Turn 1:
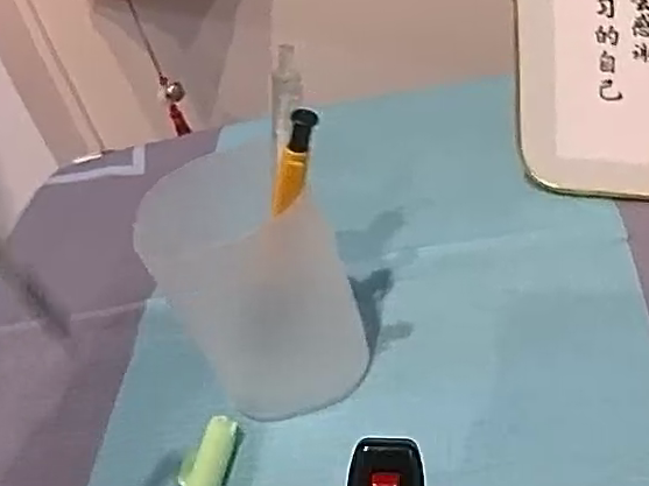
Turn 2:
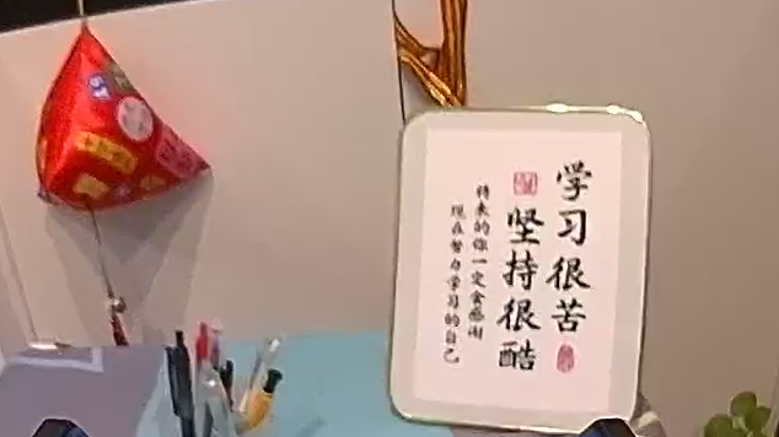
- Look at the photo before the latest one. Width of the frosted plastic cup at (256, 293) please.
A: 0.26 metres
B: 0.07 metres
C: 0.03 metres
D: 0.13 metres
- B
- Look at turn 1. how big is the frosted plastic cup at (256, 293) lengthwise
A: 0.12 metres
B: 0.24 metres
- A
